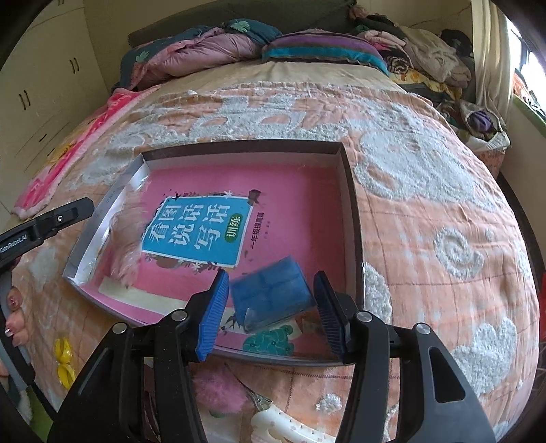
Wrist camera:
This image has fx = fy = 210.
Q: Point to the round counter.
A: not in frame
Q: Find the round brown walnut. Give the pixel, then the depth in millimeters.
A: not visible
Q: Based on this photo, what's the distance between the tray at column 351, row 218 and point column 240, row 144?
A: 166 millimetres
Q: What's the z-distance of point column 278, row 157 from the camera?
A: 253 millimetres
